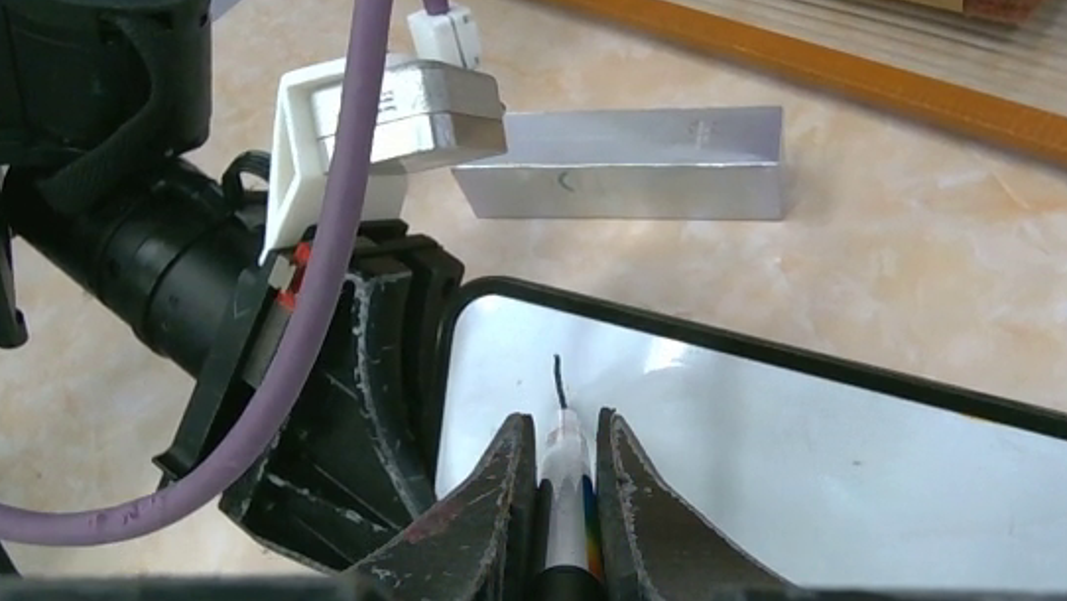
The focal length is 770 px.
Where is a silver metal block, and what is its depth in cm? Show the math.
Position in the image: (668, 162)
Endpoints: (619, 111), (619, 217)
Apparent span = 217 − 111 = 106 px
Physical span ≈ 5.4 cm
Depth = focal length × physical span / apparent span = 770 × 5.4 / 106 = 39.2 cm
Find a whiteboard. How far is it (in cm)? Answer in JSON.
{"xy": [849, 487], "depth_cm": 19.1}
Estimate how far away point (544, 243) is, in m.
0.418
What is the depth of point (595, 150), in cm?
38.3
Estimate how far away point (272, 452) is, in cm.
23.3
